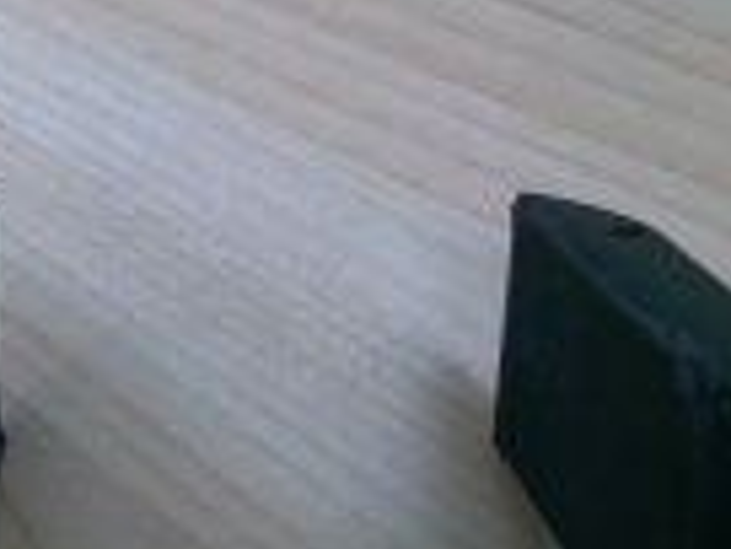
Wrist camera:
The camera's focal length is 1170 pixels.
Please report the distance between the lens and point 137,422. 0.109 metres
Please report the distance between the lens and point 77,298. 0.114 metres
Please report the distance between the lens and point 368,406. 0.114 metres
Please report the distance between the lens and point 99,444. 0.107 metres
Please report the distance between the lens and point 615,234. 0.089 metres
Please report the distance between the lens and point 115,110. 0.125 metres
